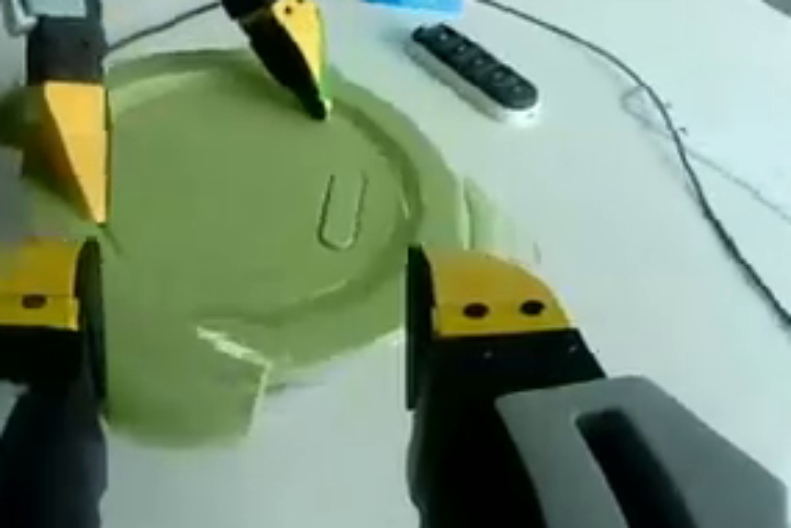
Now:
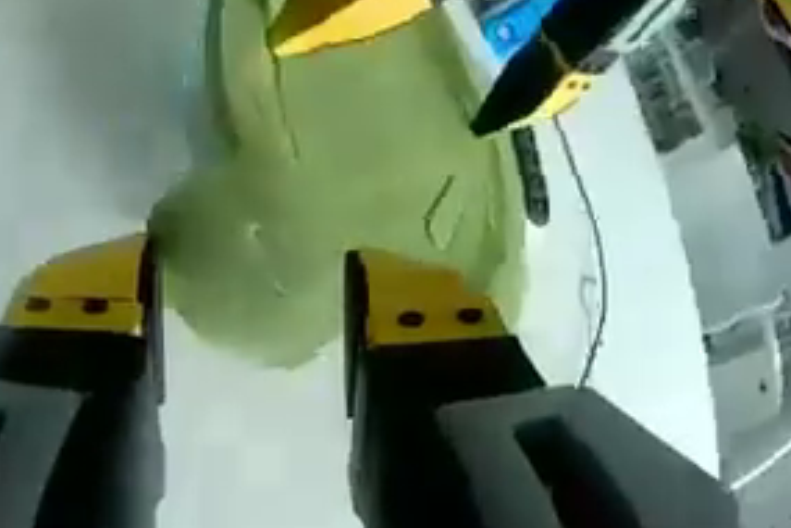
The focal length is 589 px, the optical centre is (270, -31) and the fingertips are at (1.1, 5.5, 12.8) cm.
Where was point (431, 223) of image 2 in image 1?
[321, 231]
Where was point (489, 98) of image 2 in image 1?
[284, 81]
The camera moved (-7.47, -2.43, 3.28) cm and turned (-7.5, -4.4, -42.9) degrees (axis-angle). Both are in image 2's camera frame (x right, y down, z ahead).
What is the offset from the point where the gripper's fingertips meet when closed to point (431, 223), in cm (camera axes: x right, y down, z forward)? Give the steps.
Match in image 1: (321, 231)
Lens distortion: too large to triangulate
Estimated depth ≈ 17.7 cm
Right of the camera ≈ 5.3 cm
Down from the camera ≈ 8.4 cm
Offset = (right, down, depth) - fingertips = (5.3, 8.4, 17.7) - (1.1, 5.5, 12.8) = (4.2, 2.9, 4.9) cm
Between the fingers? no
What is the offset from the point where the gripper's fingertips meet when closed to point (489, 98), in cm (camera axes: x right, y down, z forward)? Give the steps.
Match in image 1: (284, 81)
Lens distortion: too large to triangulate
Estimated depth ≈ 22.7 cm
Right of the camera ≈ 9.1 cm
Down from the camera ≈ 5.3 cm
Offset = (right, down, depth) - fingertips = (9.1, 5.3, 22.7) - (1.1, 5.5, 12.8) = (8.0, -0.2, 9.9) cm
Between the fingers? no
